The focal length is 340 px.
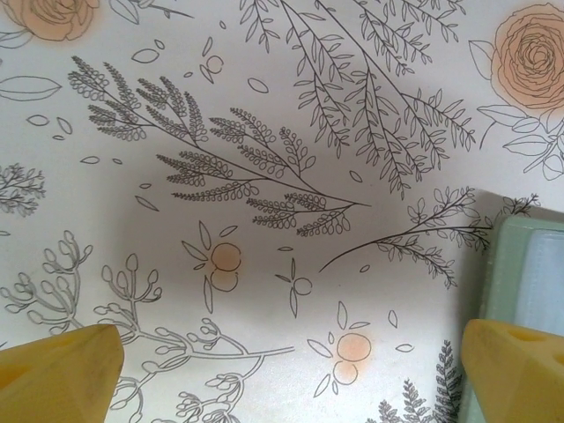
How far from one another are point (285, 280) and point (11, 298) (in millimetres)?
95

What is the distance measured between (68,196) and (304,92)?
90 mm

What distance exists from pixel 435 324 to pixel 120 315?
116 millimetres

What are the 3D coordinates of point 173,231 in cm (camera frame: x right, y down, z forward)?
(-3.9, 0.7, 12.1)

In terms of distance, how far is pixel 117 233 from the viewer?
0.391 ft

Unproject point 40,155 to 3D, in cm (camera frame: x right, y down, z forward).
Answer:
(-8.4, -1.9, 11.6)

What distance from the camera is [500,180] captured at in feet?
0.423

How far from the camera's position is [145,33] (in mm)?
117

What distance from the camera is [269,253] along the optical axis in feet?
0.405

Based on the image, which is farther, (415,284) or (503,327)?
(415,284)

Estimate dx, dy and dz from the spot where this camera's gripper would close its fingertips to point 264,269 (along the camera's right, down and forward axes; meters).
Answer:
(-0.009, -0.014, 0.030)

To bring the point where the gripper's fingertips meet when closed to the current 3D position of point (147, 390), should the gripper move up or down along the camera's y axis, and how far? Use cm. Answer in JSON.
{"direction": "down", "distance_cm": 3.0}

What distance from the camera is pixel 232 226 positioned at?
0.122 meters

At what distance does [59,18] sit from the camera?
4.52 inches

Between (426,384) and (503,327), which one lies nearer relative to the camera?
(503,327)

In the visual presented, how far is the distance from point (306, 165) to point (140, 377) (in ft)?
0.316

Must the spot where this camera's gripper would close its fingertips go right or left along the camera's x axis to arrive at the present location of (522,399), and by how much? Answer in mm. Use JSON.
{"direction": "right", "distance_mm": 48}

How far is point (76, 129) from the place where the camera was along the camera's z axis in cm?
11.7

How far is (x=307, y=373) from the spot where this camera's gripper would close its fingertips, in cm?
4.2

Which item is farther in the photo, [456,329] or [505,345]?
[456,329]

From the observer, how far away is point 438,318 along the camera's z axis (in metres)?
0.129

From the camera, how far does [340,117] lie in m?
0.123

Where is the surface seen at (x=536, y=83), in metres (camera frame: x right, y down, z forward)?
(0.095, -0.049, 0.129)

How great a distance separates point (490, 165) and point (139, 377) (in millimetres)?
151
